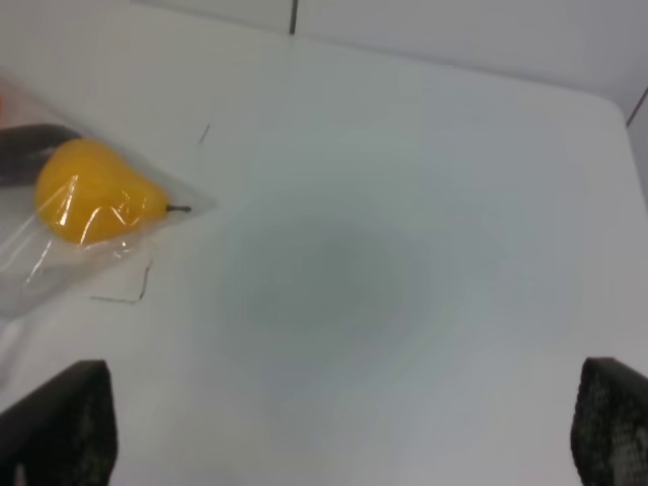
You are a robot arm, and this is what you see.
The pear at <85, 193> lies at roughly 46.9 cm from the camera.
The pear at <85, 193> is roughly 8.3 cm across.
